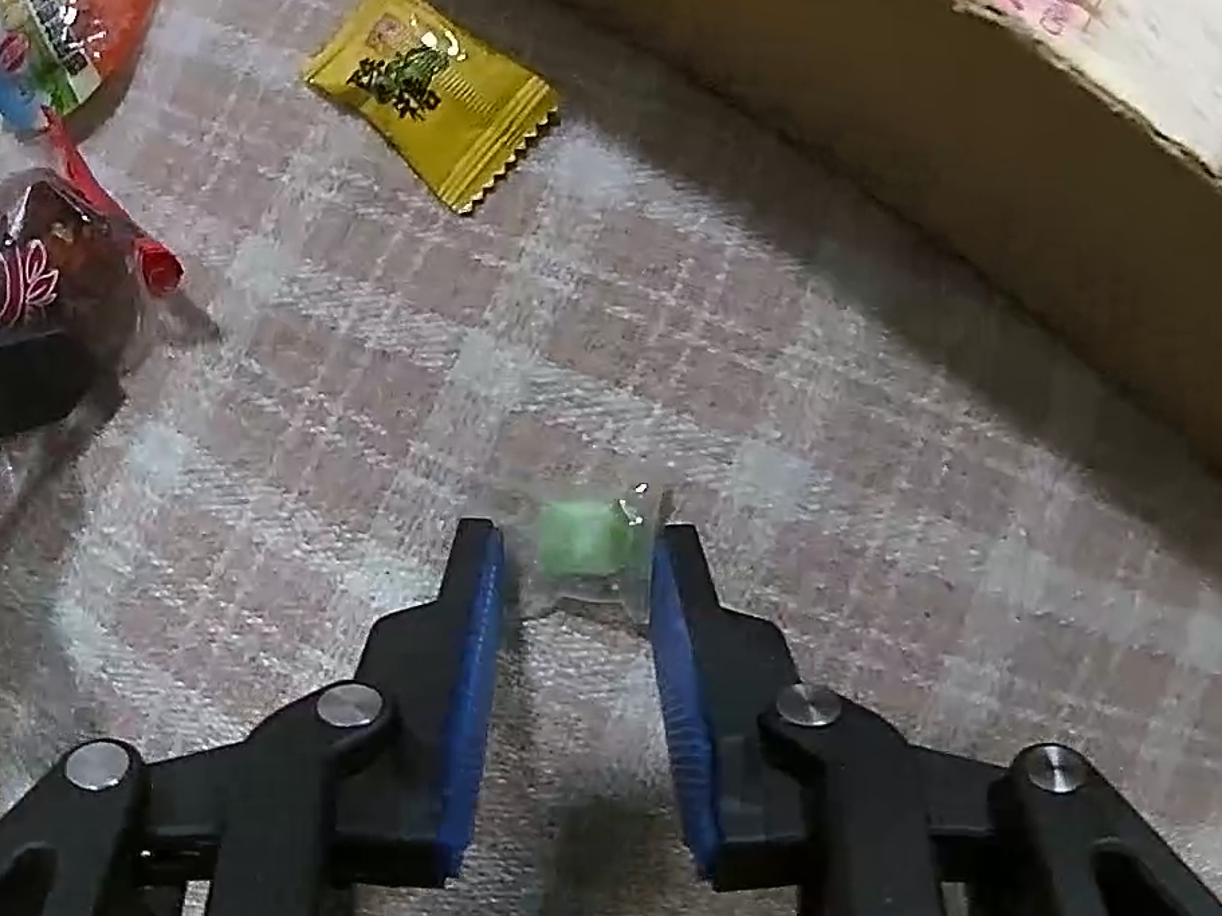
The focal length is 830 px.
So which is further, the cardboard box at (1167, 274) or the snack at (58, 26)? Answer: the snack
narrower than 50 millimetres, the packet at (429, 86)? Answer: yes
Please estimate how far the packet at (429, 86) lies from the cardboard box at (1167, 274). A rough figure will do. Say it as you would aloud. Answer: one hundred twenty-four millimetres
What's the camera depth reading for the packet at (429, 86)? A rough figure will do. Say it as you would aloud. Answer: one hundred forty-three millimetres
